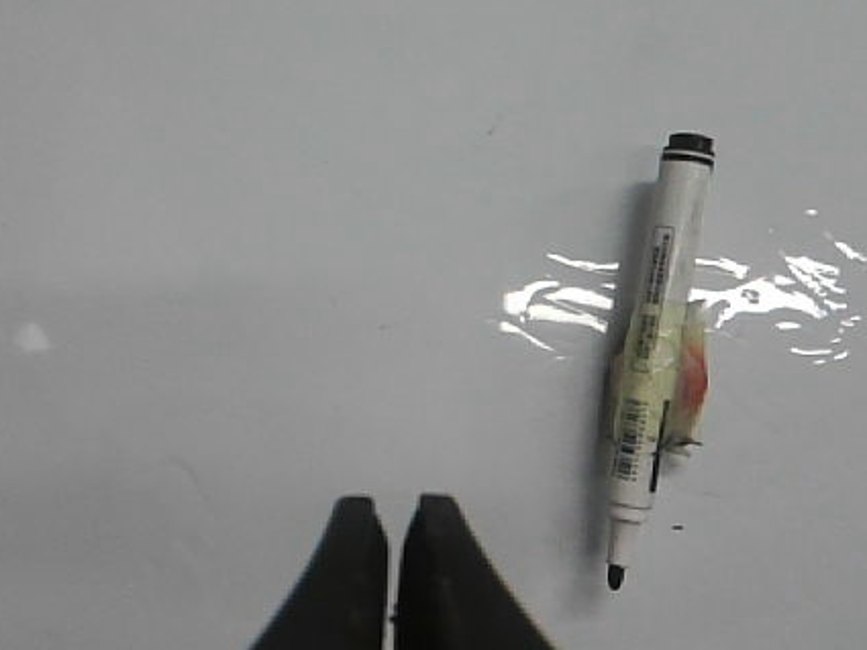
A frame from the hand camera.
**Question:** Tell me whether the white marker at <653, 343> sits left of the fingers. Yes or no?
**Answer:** No.

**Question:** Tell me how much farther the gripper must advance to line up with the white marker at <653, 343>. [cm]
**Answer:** About 17.1 centimeters.

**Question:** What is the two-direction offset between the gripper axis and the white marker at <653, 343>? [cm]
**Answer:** Right 7.8 centimeters and down 4.8 centimeters.

